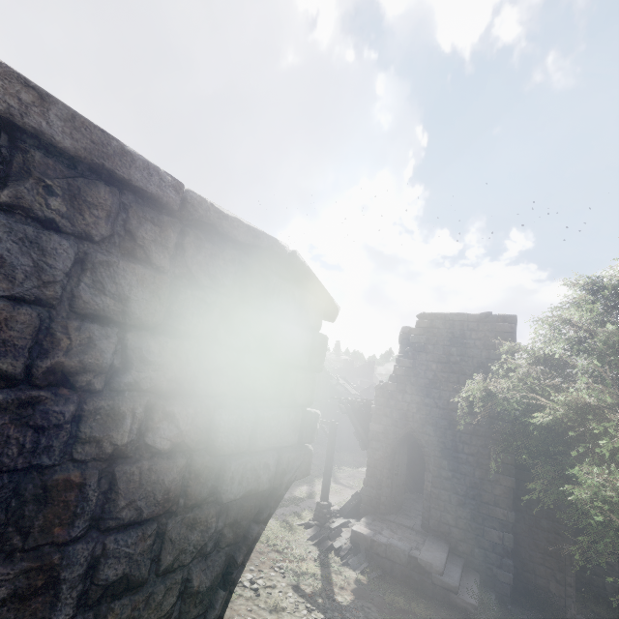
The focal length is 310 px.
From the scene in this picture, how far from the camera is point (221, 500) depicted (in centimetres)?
254

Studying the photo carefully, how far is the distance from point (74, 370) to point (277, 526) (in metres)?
14.3

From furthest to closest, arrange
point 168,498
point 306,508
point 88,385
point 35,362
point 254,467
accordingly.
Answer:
point 306,508
point 254,467
point 168,498
point 88,385
point 35,362

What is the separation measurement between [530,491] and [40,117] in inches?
692

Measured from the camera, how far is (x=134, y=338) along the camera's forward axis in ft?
6.62

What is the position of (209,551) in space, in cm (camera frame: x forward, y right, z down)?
(250, -81, 196)

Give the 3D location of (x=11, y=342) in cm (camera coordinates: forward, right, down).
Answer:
(154, -148, 17)

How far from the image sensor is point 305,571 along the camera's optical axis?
10.4 m

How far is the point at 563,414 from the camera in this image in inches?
259

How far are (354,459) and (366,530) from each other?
71.0 feet

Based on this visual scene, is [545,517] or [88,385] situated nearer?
[88,385]

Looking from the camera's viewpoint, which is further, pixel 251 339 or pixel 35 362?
pixel 251 339

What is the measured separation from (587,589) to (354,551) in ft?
35.2

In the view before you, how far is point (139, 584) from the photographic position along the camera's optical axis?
205 cm

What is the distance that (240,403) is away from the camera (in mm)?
2758

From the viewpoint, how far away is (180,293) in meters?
2.28

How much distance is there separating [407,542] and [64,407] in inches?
575

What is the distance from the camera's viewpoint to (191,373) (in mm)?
2361

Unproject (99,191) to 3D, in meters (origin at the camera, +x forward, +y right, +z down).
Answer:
(1.84, -1.25, -0.70)

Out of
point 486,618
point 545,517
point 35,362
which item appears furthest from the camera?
point 545,517

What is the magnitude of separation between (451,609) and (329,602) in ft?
14.6

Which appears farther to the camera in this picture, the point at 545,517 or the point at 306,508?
the point at 306,508

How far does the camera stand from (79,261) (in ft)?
5.80
